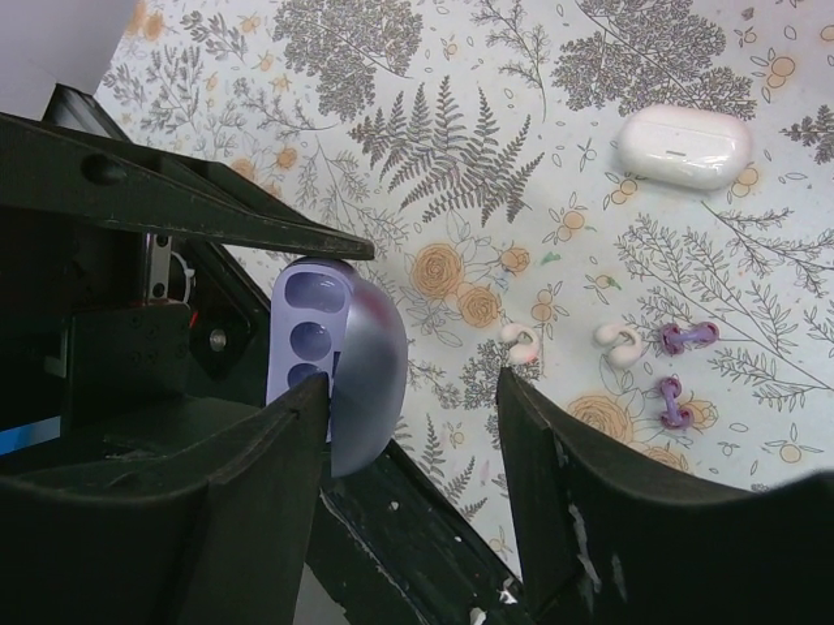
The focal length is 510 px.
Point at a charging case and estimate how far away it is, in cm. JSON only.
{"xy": [682, 146], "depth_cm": 27.1}
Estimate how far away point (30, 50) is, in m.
0.548
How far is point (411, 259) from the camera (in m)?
0.372
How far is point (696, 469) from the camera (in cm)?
28.4
